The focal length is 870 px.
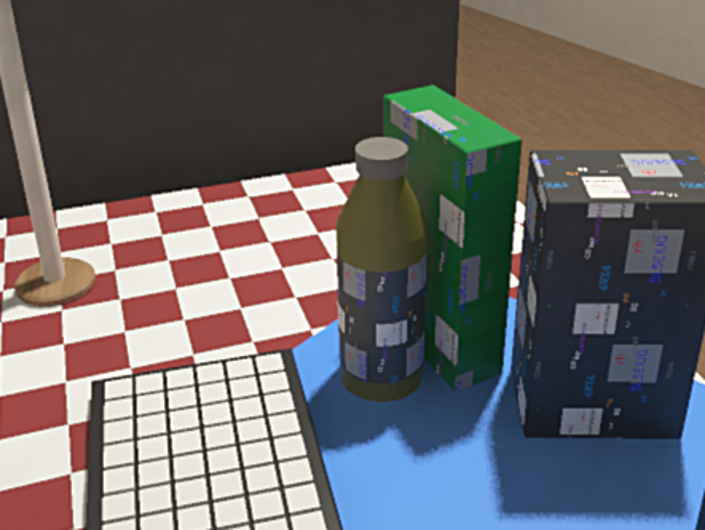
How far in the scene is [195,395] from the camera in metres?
0.55

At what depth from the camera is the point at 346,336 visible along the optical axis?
0.55 metres

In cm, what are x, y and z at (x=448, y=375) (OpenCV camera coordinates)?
(6.2, 7.1, 57.0)

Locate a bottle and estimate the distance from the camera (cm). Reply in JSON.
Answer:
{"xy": [382, 276], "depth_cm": 51.0}

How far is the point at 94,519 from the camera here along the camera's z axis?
0.47 metres

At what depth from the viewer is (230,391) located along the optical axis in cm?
55.2

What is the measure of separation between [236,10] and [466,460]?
1.518 feet

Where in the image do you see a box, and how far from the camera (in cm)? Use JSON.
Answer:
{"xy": [461, 227], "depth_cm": 50.3}

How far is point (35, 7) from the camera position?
72.0 centimetres

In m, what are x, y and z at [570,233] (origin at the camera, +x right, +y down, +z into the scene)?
(0.114, -0.016, 0.455)

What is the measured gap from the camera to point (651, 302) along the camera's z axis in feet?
1.56

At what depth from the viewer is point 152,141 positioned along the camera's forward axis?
2.679ft

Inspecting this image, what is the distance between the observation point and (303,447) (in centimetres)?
50.7
